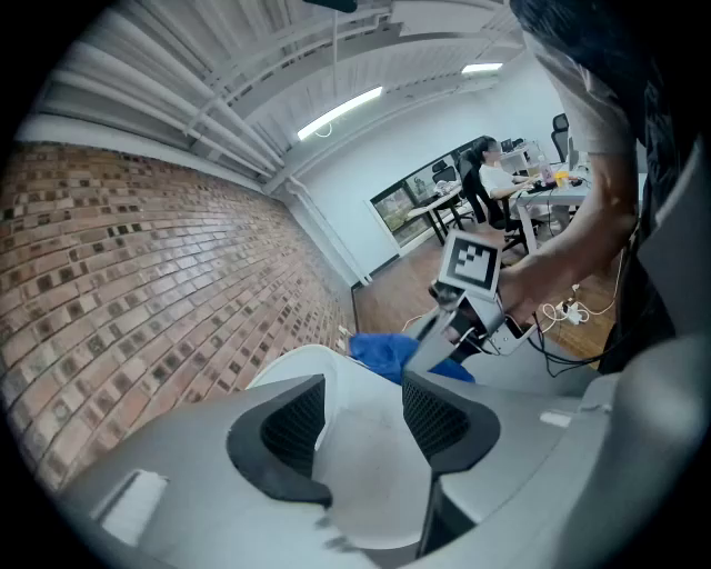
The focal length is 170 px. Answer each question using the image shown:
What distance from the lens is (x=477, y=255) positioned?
0.543ft

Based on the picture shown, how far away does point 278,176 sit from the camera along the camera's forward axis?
7.087ft

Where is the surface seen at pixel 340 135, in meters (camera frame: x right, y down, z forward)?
(-0.290, -2.307, 2.053)

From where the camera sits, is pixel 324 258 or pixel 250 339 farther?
pixel 324 258

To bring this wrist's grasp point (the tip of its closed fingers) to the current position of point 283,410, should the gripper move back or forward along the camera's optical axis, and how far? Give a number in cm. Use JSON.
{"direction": "back", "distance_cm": 5.0}

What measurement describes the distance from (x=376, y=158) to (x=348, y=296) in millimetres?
2585

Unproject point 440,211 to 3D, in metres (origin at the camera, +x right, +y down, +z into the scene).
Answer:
(1.515, -1.389, 2.827)

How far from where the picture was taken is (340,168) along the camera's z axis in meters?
2.645

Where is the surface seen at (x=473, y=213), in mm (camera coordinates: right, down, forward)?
(2128, -1340, 2643)

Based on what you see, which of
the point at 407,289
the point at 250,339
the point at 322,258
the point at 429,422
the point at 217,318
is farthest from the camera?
the point at 322,258

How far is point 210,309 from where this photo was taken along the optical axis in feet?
1.920

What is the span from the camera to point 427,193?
300.9 cm

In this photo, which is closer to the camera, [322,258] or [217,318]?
[217,318]

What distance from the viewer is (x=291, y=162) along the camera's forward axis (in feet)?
6.985

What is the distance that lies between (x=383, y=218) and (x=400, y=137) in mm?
1632

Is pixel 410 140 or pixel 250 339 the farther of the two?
pixel 410 140

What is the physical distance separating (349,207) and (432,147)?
2.115 metres

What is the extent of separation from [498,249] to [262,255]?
1454 millimetres

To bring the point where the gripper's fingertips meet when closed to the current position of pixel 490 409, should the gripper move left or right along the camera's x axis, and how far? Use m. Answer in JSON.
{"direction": "right", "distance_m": 0.045}

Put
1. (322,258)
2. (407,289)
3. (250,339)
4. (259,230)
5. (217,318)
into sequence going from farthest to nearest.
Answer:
(322,258) → (407,289) → (259,230) → (250,339) → (217,318)

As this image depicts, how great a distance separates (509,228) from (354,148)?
275.9 centimetres

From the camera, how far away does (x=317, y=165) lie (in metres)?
2.571

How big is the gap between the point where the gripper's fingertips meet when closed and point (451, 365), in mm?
150

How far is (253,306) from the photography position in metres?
0.852

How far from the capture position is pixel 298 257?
76.13 inches

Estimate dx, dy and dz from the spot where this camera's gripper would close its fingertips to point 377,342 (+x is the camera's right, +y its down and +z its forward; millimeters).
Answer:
(16, 24, 110)

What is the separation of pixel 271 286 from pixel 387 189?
9.271 ft
